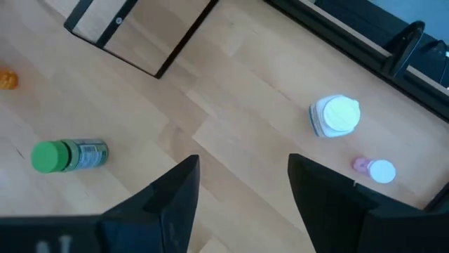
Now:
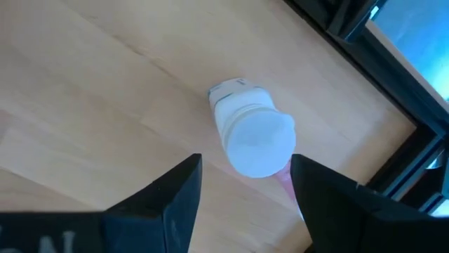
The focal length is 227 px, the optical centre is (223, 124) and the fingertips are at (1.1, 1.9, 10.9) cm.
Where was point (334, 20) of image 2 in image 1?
[385, 67]
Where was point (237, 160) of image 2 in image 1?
[329, 120]
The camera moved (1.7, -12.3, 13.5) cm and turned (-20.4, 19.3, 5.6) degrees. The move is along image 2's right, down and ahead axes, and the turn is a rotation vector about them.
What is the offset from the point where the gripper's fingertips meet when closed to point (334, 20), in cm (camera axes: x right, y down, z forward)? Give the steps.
In image 1: (385, 67)
Lens distortion: small
Corrected for the turn = (385, 67) rotated by (20.4, -19.3, -5.6) degrees = (295, -26)
Shift in y = -26 − 20 = -46 px
Pixels from centre = -26 − 124 = -150 px
Depth = (focal length × move down − pixels from centre × move ahead) ÷ shift = (227 × (-12.3) − (-150) × 13.5) ÷ (-46) = (-2792.1 − (-2025)) ÷ (-46) = -767.1 ÷ (-46) = 16.7 cm
Right of the camera = (x − centre x) × depth ÷ focal length = (334 − 223) × 16.7 ÷ 227 = 8.2 cm
Down from the camera = (y − centre y) × depth ÷ focal length = (20 − 124) × 16.7 ÷ 227 = -7.7 cm
Offset = (right, down, depth) − fingertips = (8.2, -7.7, 16.7) − (1.1, 1.9, 10.9) = (7.1, -9.6, 5.8) cm
If I closed now, would that point be between the fingertips? no
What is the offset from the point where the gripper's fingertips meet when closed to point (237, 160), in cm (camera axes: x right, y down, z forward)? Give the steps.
In image 1: (329, 120)
Lens distortion: small
Corrected for the turn = (329, 120) rotated by (20.4, -19.3, -5.6) degrees = (245, 32)
Shift in y = 32 − 160 = -128 px
Pixels from centre = 32 − 124 = -92 px
Depth = (focal length × move down − pixels from centre × move ahead) ÷ shift = (227 × (-12.3) − (-92) × 13.5) ÷ (-128) = (-2792.1 − (-1242)) ÷ (-128) = -1550.1 ÷ (-128) = 12.1 cm
Right of the camera = (x − centre x) × depth ÷ focal length = (237 − 223) × 12.1 ÷ 227 = 0.7 cm
Down from the camera = (y − centre y) × depth ÷ focal length = (160 − 124) × 12.1 ÷ 227 = 1.9 cm
Offset = (right, down, depth) − fingertips = (0.7, 1.9, 12.1) − (1.1, 1.9, 10.9) = (-0.4, 0.0, 1.2) cm
If I closed now, would that point be between the fingertips? maybe
